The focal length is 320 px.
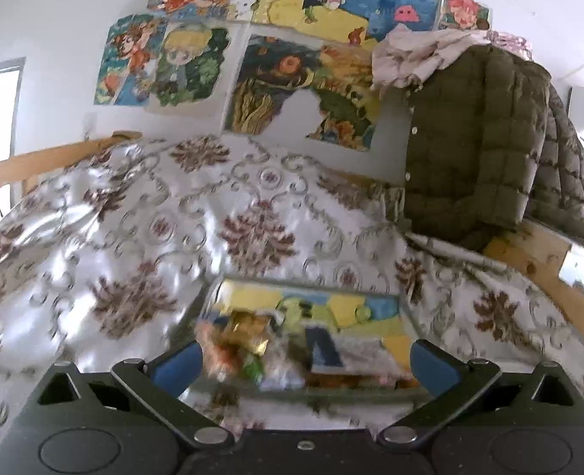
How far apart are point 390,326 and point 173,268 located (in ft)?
1.34

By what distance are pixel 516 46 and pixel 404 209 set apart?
0.74m

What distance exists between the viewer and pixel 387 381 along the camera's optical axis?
0.36 m

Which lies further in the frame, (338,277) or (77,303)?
(338,277)

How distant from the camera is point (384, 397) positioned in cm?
37.0

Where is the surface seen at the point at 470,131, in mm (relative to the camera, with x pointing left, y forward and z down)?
(-452, 710, -282)

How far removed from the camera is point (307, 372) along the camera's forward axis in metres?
0.39

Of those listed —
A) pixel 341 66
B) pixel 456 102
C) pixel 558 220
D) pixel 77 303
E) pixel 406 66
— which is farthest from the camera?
pixel 341 66

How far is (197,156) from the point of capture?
0.78 metres

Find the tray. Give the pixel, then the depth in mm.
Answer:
(406,312), 557 mm

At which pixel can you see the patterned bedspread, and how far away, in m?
(139,243), 0.569 m

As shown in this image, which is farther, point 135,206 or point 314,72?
point 314,72

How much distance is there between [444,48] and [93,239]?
1.02m

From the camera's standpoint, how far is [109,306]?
1.428 ft

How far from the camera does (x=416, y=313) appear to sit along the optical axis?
60.5cm

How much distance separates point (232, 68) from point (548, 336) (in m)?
1.17

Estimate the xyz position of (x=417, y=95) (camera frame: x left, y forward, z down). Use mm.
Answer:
(-372, 860, -436)

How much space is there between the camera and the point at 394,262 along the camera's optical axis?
71.3cm

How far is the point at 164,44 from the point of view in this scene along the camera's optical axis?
967 mm
